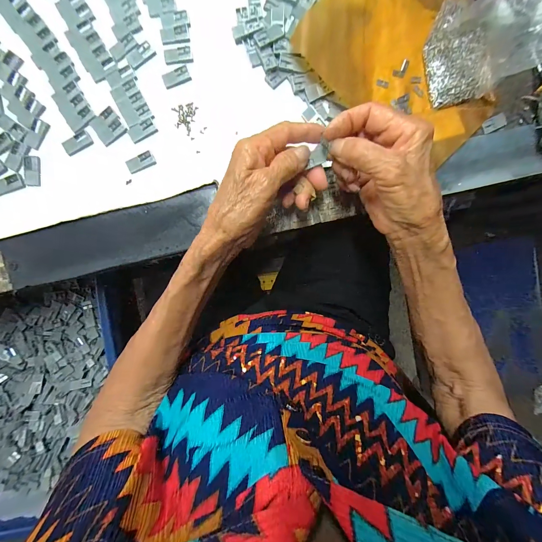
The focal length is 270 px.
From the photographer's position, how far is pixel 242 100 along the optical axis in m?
0.273

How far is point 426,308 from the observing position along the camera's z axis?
0.849 feet

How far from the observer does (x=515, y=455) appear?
0.659ft

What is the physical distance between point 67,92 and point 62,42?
0.156 ft

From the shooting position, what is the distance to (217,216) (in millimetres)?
197

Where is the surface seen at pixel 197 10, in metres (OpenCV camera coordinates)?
(-0.073, -0.257, 0.266)

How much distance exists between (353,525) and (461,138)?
33.9 centimetres

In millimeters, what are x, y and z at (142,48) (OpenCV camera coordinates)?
(-127, -219, 265)

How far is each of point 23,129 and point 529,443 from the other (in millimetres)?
519

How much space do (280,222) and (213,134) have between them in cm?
11.1

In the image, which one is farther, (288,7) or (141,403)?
(288,7)

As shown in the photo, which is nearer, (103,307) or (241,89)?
(241,89)

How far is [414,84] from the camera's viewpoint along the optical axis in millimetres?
283

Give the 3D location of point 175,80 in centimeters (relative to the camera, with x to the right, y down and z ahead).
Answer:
(-9.4, -18.9, 26.7)

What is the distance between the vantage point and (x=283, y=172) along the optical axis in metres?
0.205

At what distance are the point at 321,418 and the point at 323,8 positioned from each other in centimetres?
36.5

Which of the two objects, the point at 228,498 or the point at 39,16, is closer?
the point at 228,498

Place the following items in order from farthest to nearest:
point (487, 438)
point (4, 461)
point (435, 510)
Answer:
point (4, 461) > point (487, 438) > point (435, 510)

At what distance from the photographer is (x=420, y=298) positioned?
256 millimetres

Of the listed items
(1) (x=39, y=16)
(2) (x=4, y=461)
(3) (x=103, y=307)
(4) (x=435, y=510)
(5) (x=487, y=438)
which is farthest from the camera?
(2) (x=4, y=461)

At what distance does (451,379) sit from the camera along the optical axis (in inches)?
10.98

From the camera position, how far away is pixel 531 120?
292 millimetres

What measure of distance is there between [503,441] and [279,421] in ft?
0.578
